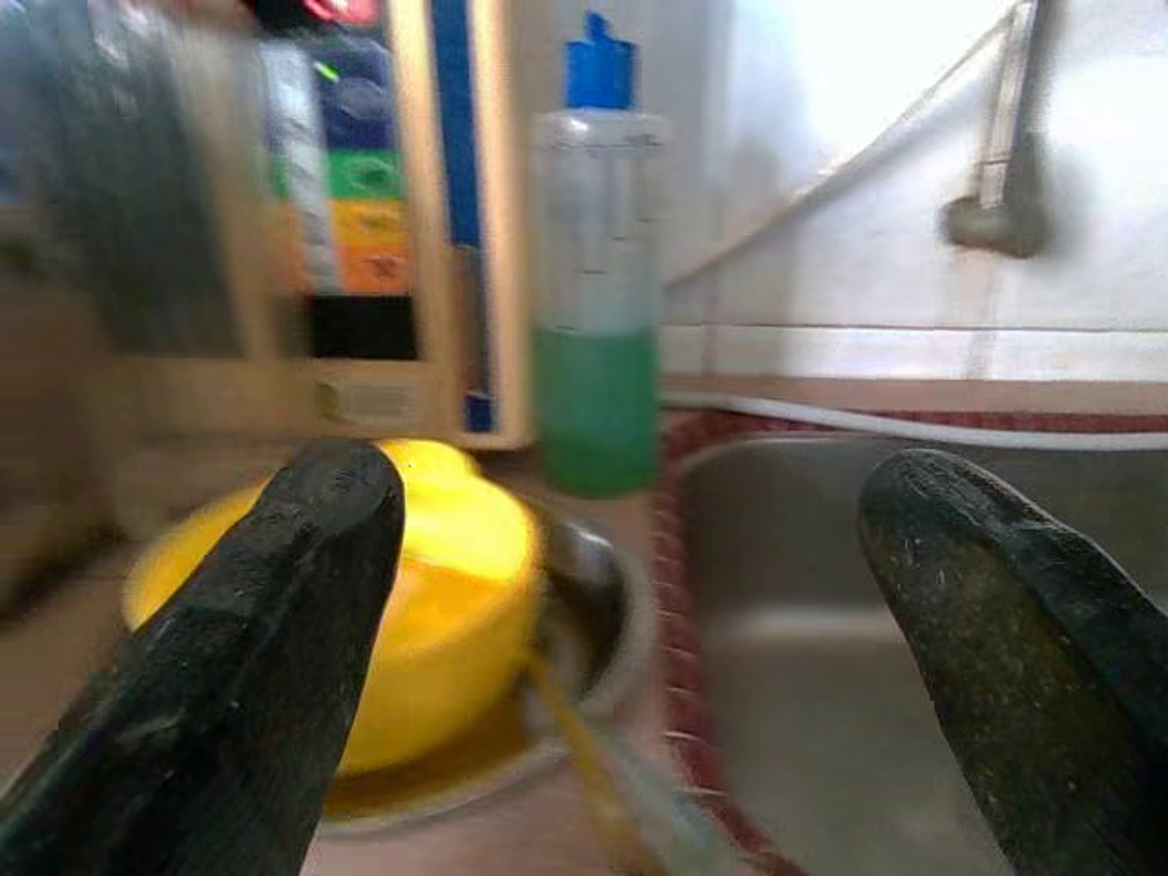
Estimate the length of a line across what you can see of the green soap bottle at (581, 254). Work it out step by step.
True span ≈ 5.3 cm
Opposite edges: (535, 254), (656, 254)
Span in the image = 656 - 535 = 121 px
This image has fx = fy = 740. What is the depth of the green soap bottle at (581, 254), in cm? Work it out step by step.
Distance from the camera = focal length × true span / span in the image = 740 × 5.3 / 121 = 32.4 cm
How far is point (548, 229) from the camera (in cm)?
31.7
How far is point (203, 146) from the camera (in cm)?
27.0
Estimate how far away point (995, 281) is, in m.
0.494
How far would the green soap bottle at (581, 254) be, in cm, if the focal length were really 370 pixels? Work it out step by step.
Distance from the camera = focal length × true span / span in the image = 370 × 5.3 / 121 = 16.2 cm
